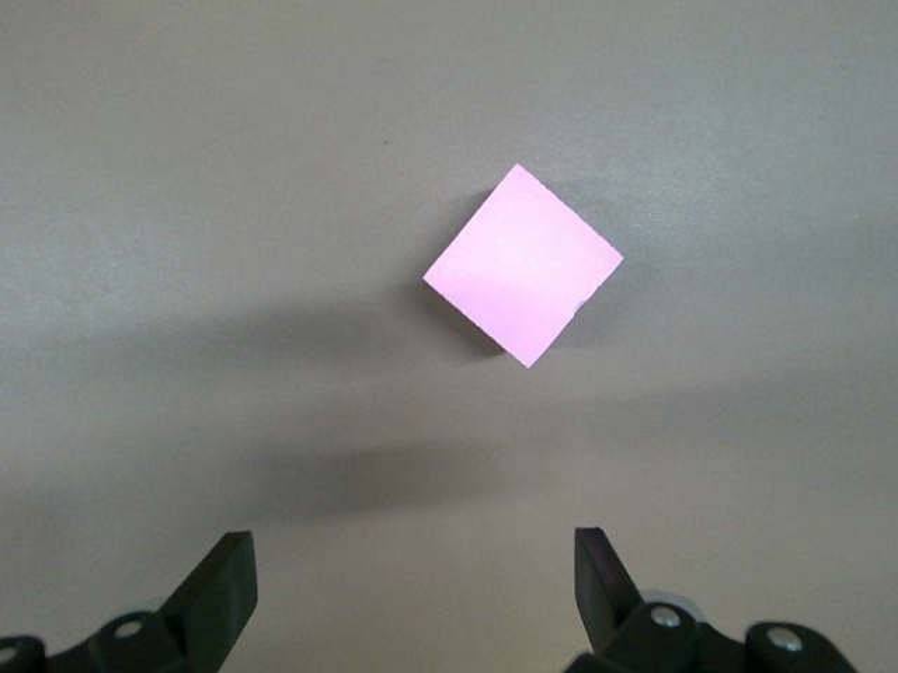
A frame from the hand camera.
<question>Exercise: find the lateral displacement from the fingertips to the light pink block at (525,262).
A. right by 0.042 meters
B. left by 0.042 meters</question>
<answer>A</answer>
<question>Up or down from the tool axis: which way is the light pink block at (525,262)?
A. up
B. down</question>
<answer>A</answer>
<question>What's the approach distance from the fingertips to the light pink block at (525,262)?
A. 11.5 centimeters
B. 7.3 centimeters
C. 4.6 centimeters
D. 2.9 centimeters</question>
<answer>B</answer>
